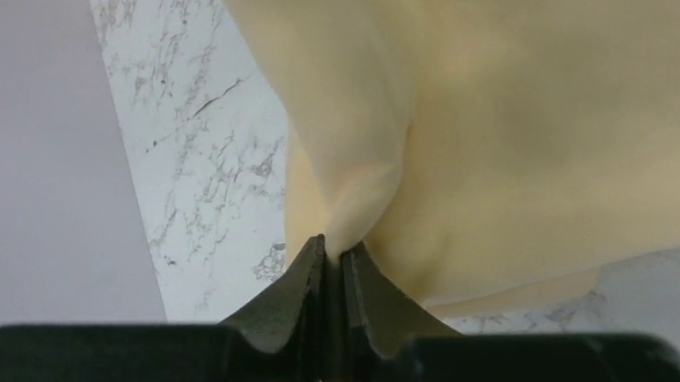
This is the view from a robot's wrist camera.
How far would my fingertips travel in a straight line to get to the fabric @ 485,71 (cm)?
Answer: The straight-line distance between the gripper tips and the fabric @ 485,71 is 9.2 cm.
